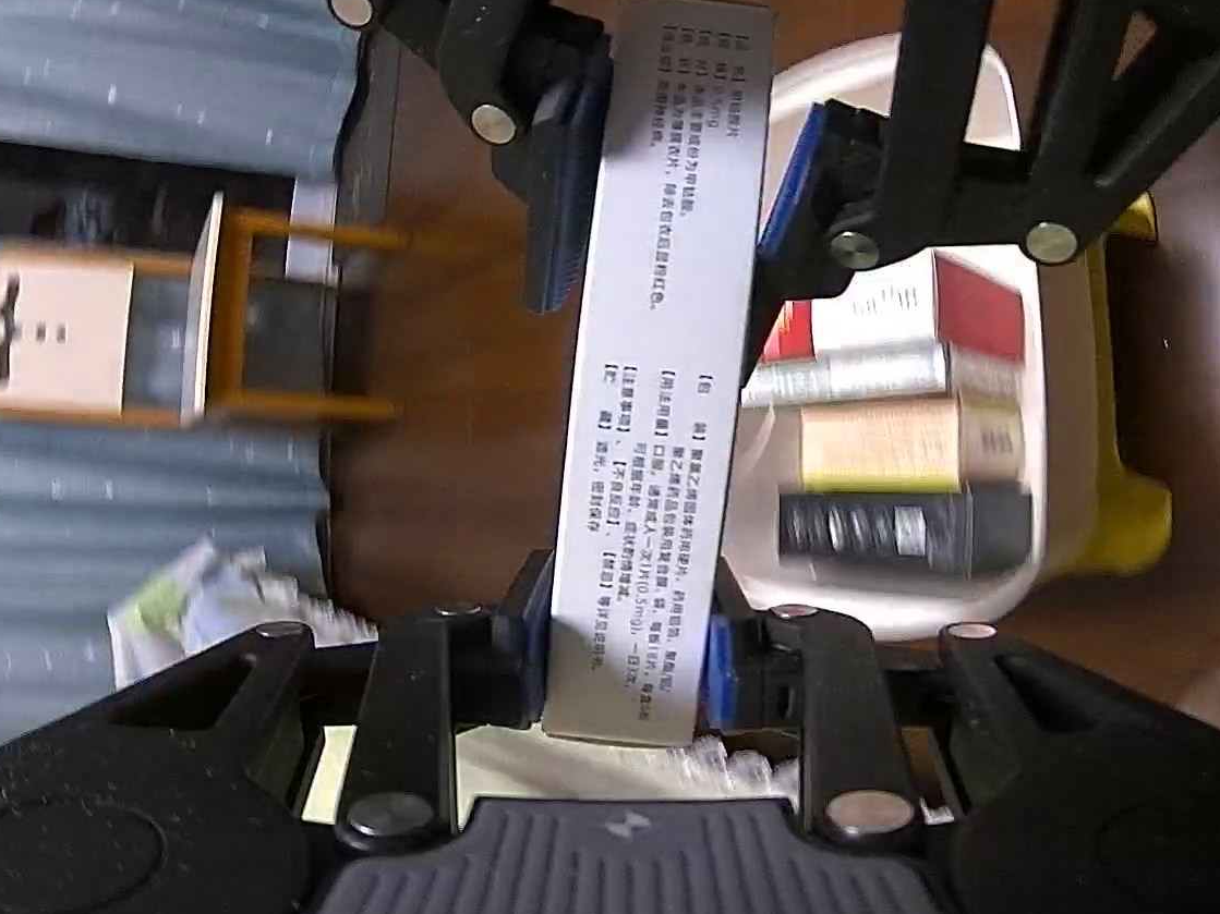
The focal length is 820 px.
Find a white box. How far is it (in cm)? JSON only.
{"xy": [688, 113], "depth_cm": 11.2}
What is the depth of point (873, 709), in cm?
8.2
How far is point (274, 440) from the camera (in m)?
1.820
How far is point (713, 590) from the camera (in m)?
0.125
